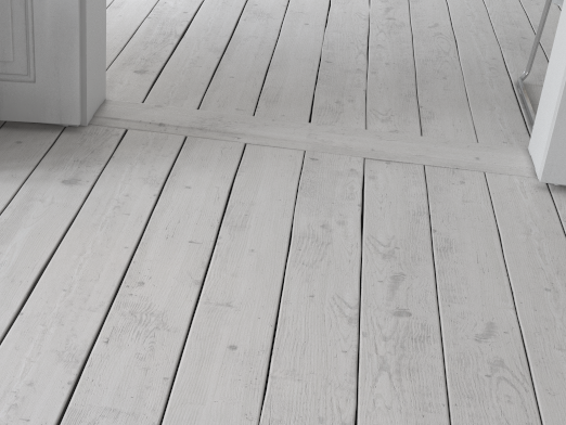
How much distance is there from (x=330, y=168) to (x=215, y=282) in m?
0.70

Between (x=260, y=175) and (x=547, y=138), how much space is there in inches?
31.9

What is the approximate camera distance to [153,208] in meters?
2.41

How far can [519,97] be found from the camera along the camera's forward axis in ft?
11.0

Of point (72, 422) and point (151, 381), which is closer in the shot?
point (72, 422)

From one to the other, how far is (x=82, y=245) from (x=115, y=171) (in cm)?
40

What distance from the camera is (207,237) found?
2.29m

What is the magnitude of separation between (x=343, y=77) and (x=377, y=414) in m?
1.81

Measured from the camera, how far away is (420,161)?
9.17 ft

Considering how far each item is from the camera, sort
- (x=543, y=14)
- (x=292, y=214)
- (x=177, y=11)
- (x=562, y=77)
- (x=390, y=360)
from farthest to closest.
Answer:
(x=177, y=11), (x=543, y=14), (x=562, y=77), (x=292, y=214), (x=390, y=360)

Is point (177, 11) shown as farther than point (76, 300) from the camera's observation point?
Yes

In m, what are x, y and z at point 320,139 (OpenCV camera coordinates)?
(0.11, -0.22, 2.86)

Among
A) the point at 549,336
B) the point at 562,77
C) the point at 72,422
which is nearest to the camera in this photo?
the point at 72,422

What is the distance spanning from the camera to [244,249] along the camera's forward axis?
2.26 meters

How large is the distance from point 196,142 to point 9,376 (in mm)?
1154

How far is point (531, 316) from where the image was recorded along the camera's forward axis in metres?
2.12

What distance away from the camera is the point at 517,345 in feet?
6.62

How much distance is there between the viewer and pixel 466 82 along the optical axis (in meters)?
3.43

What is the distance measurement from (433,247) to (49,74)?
45.7 inches

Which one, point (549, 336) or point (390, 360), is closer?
point (390, 360)

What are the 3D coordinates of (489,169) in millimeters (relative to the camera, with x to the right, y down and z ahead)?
(593, -123, 2789)

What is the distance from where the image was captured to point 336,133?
2.91m

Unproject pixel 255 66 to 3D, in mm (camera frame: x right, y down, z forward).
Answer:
(-98, -512, 3388)
